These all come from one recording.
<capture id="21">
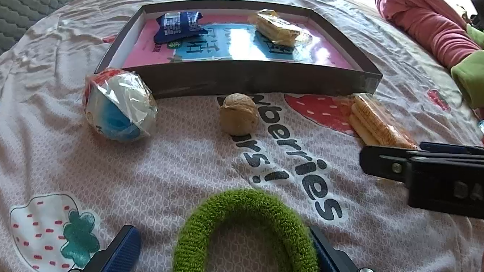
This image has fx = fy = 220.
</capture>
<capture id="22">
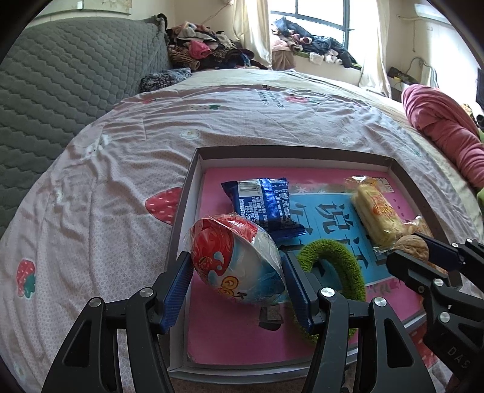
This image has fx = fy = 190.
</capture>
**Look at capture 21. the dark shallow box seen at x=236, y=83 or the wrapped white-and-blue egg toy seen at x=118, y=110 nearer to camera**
the wrapped white-and-blue egg toy

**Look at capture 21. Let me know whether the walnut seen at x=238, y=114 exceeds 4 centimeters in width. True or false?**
False.

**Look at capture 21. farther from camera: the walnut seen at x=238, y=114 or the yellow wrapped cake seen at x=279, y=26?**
The yellow wrapped cake is further.

